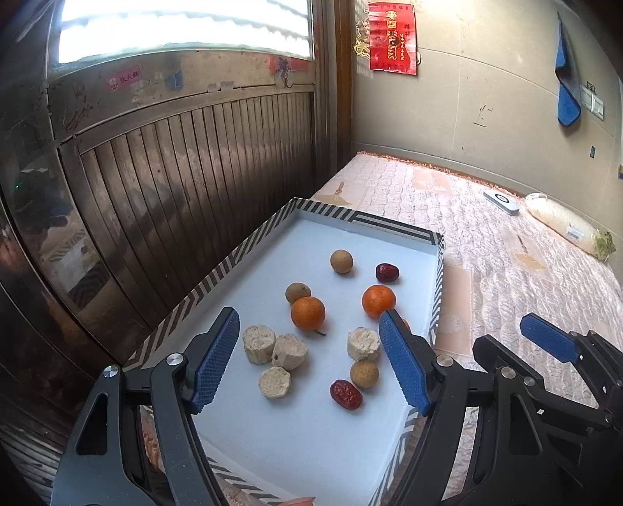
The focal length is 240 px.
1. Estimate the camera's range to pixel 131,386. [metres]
0.058 m
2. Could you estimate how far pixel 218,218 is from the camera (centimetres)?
38.8 cm
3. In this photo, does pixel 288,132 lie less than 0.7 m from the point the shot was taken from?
yep
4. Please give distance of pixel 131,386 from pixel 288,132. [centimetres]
57.5 cm
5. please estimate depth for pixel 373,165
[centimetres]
57.8 cm
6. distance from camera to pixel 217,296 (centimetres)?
25.0 cm
